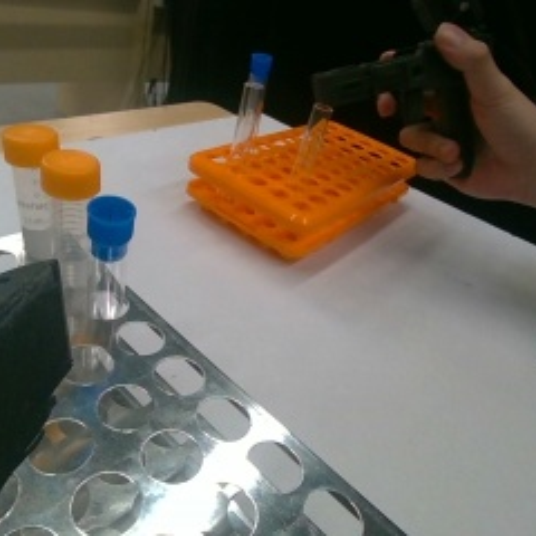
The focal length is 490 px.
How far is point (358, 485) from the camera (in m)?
0.24
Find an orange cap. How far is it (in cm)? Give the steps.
Pixel: (30, 139)
Edge pixels: (3, 145), (56, 145)
Size in the image = 56 - 3 = 53 px
Real size ≈ 1.9 cm
Distance from the camera = focal length * real size / size in the image = 490 * 1.9 / 53 = 17.6 cm
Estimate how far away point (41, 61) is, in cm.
157.0
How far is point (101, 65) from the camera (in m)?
1.72
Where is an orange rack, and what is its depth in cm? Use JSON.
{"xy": [291, 208], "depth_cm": 36.4}
